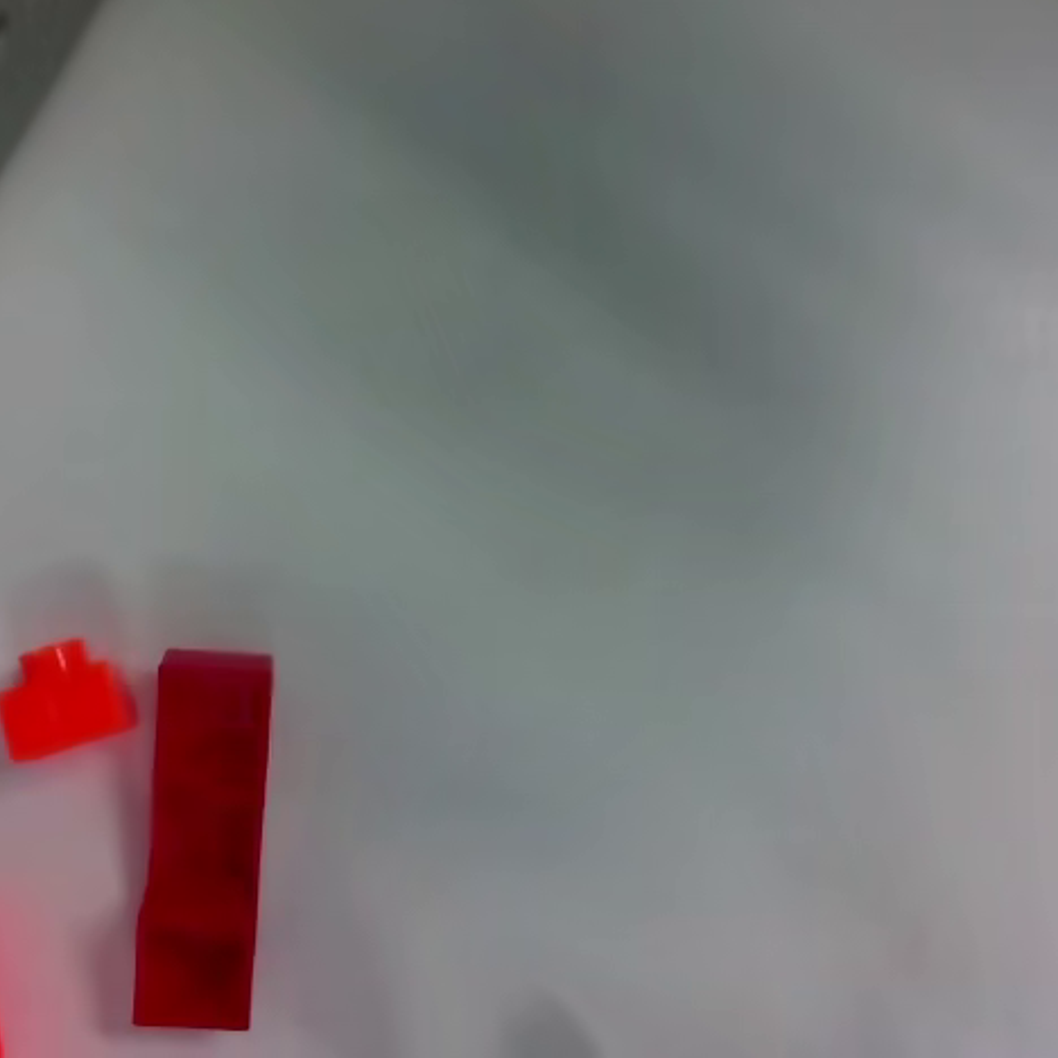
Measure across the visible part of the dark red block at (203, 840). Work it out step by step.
Real size ~ 1.5 cm
Edges: (153, 837), (261, 844)
Size in pixels = sqrt((261 - 153)**2 + (844 - 837)**2) = 108 px
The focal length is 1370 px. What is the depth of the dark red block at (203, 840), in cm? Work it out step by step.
Depth = focal length * real size / size in pixels = 1370 * 1.5 / 108 = 19.0 cm
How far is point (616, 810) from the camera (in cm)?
19.6
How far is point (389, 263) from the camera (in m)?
0.204
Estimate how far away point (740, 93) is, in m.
0.209
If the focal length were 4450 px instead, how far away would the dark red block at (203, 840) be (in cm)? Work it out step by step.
Depth = focal length * real size / size in pixels = 4450 * 1.5 / 108 = 61.8 cm
